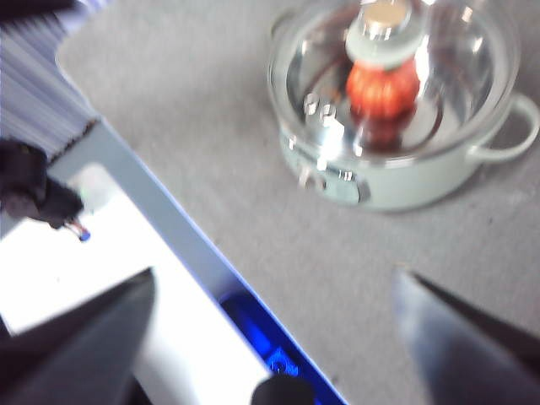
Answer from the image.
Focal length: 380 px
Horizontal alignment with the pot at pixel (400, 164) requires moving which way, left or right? For the pot, it's right.
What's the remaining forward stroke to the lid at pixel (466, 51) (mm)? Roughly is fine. Around 324 millimeters to go.
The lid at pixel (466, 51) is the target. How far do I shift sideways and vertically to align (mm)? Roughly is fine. The offset is 204 millimeters right and 74 millimeters up.
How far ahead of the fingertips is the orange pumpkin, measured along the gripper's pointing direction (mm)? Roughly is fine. Roughly 314 millimeters ahead of the tips.
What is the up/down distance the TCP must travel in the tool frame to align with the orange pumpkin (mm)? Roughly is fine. You need 32 millimeters up.
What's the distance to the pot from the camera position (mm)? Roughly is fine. Depth: 341 millimeters.
